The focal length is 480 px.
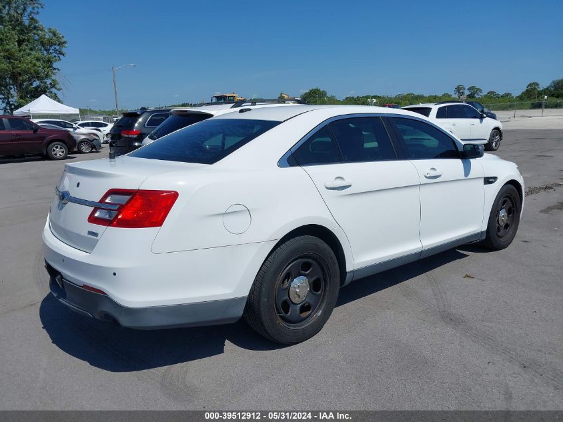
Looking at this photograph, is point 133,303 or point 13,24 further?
point 13,24

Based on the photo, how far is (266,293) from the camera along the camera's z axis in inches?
126

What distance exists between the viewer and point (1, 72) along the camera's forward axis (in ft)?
133

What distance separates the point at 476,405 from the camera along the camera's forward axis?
2792 millimetres

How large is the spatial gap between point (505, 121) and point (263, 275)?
42.6m

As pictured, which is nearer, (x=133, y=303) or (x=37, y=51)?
(x=133, y=303)

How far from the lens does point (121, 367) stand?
128 inches

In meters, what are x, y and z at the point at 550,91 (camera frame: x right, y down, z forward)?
(40.51, -18.08, 72.46)

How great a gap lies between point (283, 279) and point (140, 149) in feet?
6.00

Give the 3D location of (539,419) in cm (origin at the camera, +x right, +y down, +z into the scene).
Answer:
(143, 115, 266)

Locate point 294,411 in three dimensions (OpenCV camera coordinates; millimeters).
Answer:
(75, 1151, 2760)

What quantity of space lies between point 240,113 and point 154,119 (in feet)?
30.9

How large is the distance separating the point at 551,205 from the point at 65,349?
7.60 meters

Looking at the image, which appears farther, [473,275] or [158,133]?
[158,133]

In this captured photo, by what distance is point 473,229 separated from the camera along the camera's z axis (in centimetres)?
501

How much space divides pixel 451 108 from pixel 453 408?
14.7 meters

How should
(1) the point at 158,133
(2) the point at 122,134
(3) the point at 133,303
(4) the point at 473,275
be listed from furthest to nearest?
(2) the point at 122,134
(1) the point at 158,133
(4) the point at 473,275
(3) the point at 133,303

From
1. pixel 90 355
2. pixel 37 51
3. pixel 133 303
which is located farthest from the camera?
pixel 37 51

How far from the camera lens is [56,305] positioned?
4280mm

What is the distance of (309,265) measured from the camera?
3.54 meters

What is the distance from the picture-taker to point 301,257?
3.43 meters

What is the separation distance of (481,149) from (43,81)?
47921mm

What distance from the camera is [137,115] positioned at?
44.3 feet
